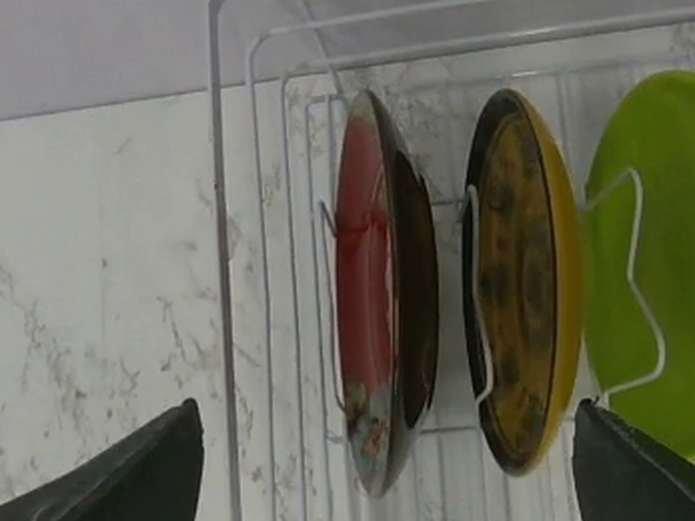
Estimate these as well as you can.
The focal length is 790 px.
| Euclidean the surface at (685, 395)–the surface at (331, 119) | 235 millimetres |
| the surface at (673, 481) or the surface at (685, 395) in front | the surface at (673, 481) |
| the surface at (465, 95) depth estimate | 414 millimetres |
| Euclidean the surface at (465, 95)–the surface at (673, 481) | 337 millimetres |
